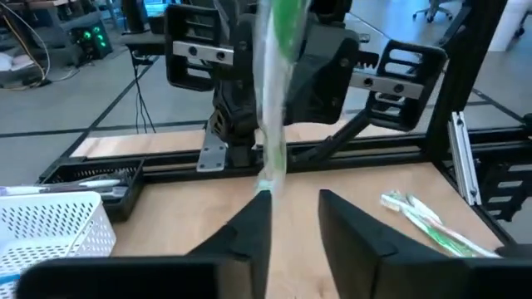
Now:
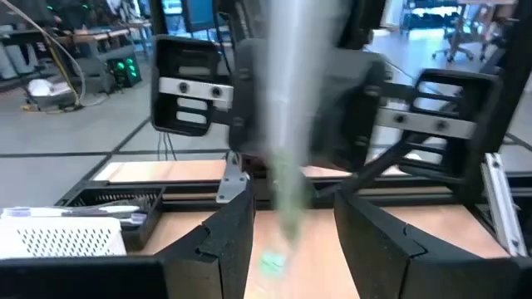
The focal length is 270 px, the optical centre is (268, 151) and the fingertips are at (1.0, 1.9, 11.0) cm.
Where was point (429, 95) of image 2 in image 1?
[394, 61]
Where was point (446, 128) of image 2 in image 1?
[401, 90]
